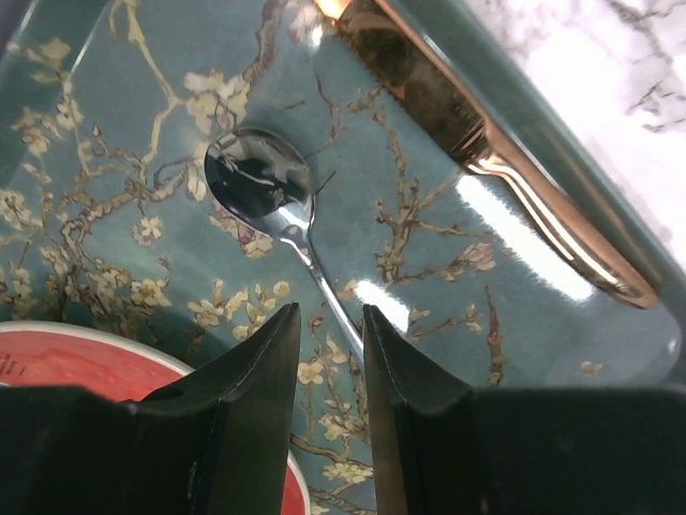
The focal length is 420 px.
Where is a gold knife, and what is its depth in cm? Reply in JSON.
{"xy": [399, 58], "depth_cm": 14.3}
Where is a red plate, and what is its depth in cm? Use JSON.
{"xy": [41, 353], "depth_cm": 18.0}
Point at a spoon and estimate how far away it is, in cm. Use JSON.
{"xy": [258, 176], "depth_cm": 15.0}
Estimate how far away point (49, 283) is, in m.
0.194
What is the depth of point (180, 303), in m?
0.194
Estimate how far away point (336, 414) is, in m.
0.220
